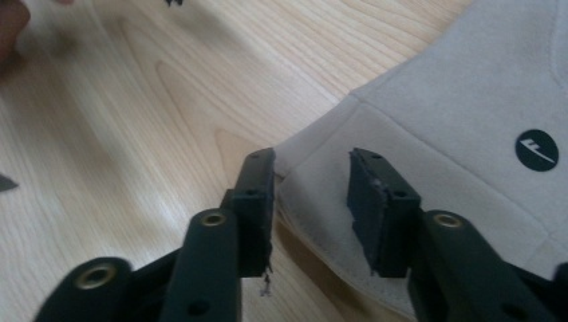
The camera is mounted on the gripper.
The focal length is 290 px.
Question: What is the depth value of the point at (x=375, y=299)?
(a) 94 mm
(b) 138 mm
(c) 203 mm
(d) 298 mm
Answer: (a)

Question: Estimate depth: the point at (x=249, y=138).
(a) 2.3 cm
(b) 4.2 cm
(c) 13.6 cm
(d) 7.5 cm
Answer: (c)

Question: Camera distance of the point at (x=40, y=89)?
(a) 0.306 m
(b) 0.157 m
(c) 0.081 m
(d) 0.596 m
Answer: (b)

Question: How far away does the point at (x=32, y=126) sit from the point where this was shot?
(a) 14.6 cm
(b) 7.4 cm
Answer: (a)

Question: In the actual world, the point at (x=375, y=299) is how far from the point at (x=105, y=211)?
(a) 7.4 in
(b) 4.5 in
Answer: (b)

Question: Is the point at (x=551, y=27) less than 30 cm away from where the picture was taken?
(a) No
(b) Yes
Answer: (b)

